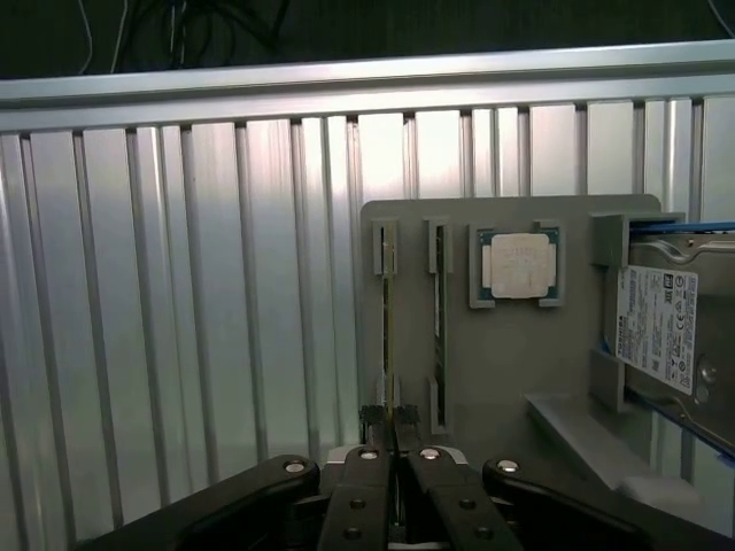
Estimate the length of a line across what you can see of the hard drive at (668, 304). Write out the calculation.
True size ≈ 10.1 cm
Endpoints: (668, 233), (668, 417)
Apparent size = 417 − 233 = 184 px
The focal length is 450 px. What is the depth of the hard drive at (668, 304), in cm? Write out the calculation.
Distance from the camera = focal length × true size ÷ apparent size = 450 × 10.1 ÷ 184 = 24.7 cm
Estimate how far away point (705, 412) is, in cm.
21.4
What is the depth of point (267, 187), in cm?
32.7
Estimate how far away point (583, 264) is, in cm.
31.2
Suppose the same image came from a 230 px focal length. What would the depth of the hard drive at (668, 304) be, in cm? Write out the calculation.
Distance from the camera = focal length × true size ÷ apparent size = 230 × 10.1 ÷ 184 = 12.6 cm
